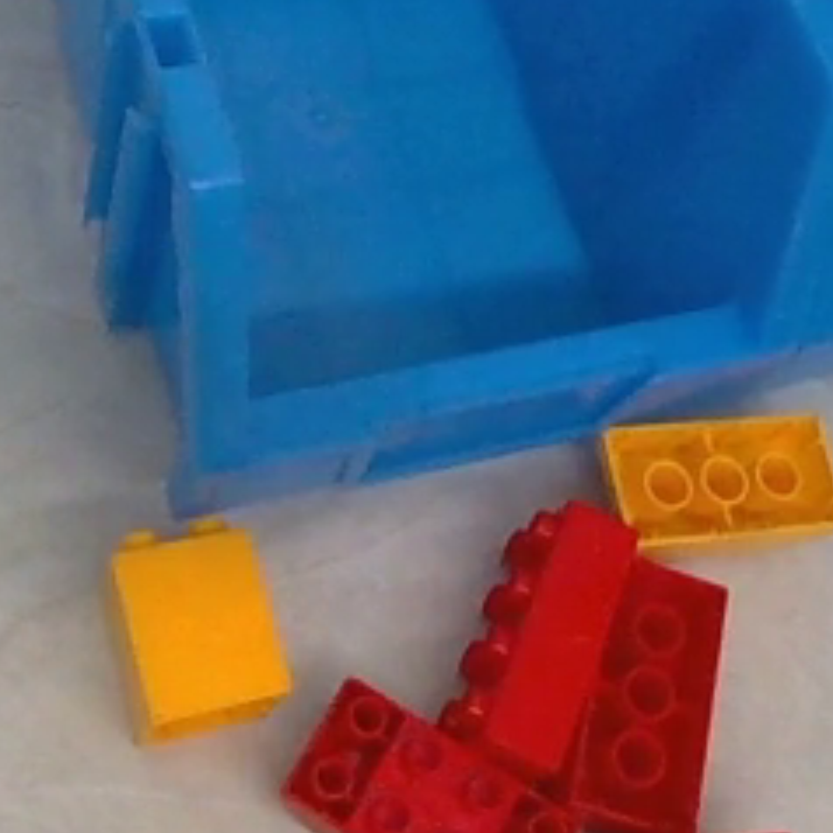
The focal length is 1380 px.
Input: Is the yellow brick at (x=194, y=610) narrow enough to fit between gripper fingers that open to 8 cm? Answer yes or no.
Output: Yes
Input: Which side of the image should the yellow brick at (x=194, y=610) move toward to become horizontally centred?
Output: Right
